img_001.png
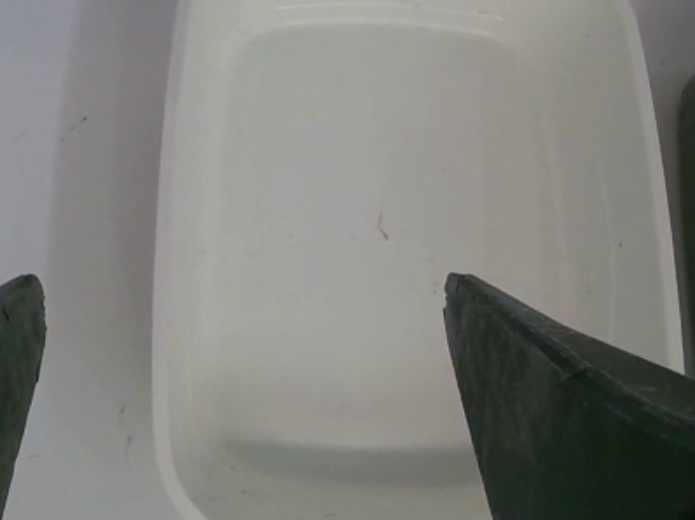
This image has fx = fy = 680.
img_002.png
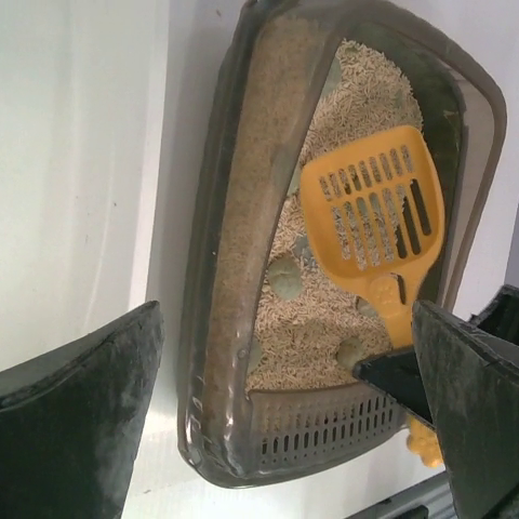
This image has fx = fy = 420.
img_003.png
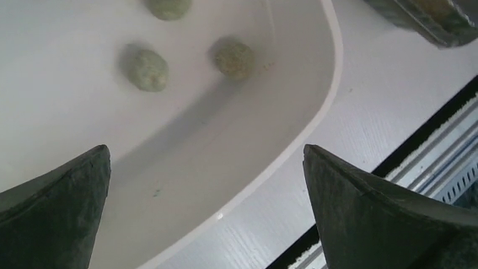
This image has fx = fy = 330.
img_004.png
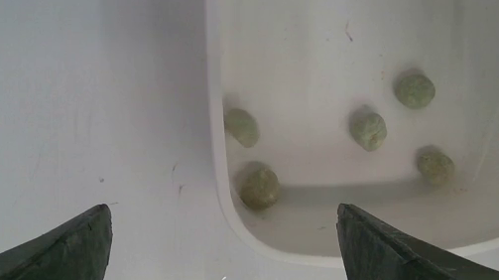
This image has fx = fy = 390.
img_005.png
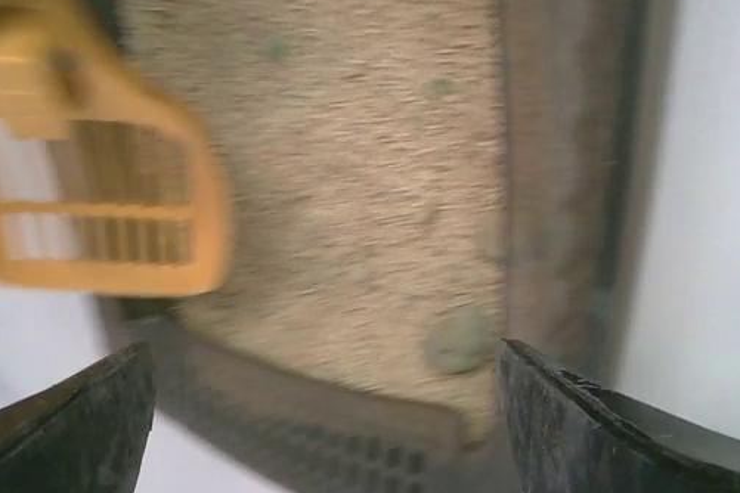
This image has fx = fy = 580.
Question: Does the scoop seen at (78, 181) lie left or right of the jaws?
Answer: Left

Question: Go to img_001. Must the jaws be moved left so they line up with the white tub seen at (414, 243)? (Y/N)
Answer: N

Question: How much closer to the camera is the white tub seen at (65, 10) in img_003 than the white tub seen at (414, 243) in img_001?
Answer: 20.8 cm

